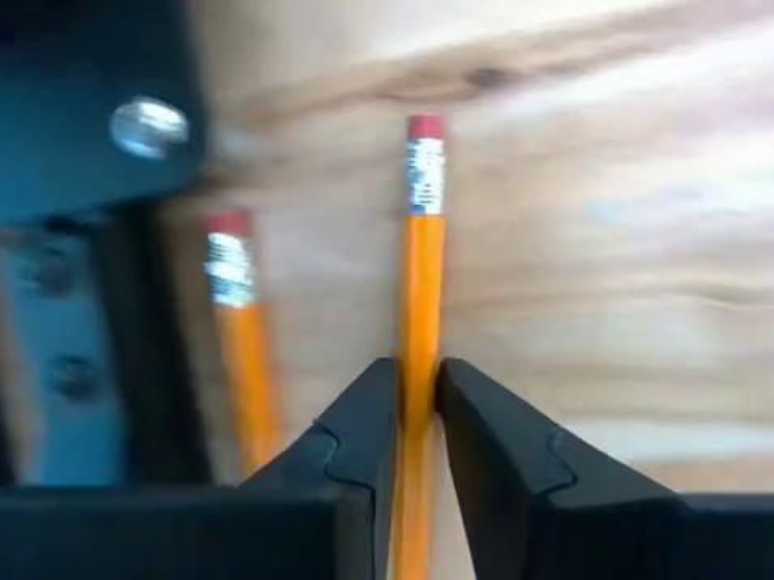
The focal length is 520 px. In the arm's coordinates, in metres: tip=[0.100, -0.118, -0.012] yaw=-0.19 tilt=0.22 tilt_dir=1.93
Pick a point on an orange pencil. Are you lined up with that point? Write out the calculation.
Orange pencil: at (421, 306)
Going straight down, the gripper lands at: (428, 382)
Gap right in the picture ≈ -0.002 m
Gap up in the picture ≈ 0.016 m
Picture right, in the arm's axes = (cos(yaw), sin(yaw)) = (cos(-0.19), sin(-0.19)) = (0.982, -0.189)
Picture up, in the arm's axes = (-sin(yaw), cos(yaw)) = (0.189, 0.982)
Move = gap right × picture right + gap up × picture up = -0.002 × (0.982, -0.189) + 0.016 × (0.189, 0.982) = (0.001, 0.016) m
Target = tip + move = (0.100, -0.118) + (0.001, 0.016) = (0.101, -0.102) m
Distance to move = √(0.001² + 0.016²) = 0.016 m
Lined up (within 0.02 m)? 0.016 < 0.02, so yes
